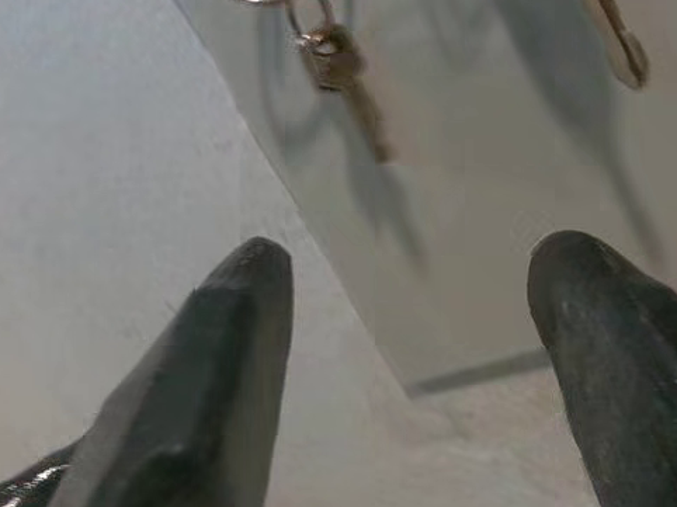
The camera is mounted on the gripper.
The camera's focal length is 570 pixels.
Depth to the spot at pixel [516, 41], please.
5.0 in.
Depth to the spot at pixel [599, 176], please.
5.1 in.
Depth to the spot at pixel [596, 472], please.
3.1 in.
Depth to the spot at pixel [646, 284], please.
2.9 in.
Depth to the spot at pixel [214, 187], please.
8.1 in.
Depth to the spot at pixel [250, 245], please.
3.9 in.
